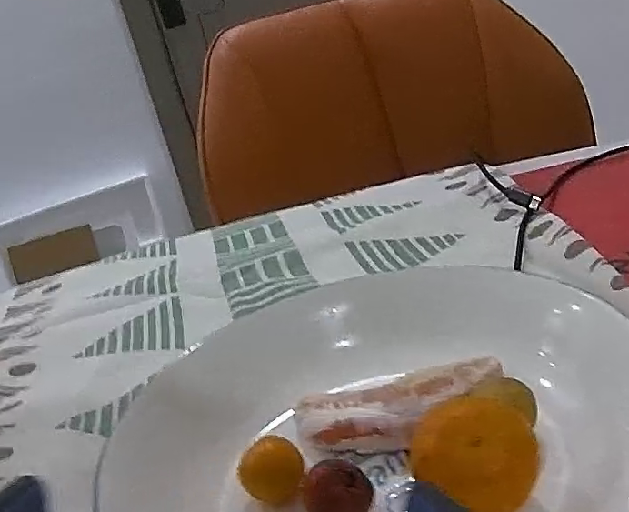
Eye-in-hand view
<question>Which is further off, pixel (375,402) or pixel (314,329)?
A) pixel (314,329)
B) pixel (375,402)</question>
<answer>A</answer>
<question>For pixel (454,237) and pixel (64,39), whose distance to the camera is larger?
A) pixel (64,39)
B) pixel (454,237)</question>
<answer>A</answer>
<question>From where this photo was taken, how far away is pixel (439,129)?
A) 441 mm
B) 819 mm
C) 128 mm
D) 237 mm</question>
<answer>B</answer>
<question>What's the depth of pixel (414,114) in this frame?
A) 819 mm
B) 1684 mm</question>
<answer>A</answer>
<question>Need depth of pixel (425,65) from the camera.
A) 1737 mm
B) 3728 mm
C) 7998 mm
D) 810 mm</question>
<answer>D</answer>
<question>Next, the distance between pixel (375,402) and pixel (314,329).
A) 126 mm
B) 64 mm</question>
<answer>B</answer>
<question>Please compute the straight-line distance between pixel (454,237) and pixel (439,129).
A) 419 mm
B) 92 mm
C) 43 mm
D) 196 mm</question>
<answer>A</answer>
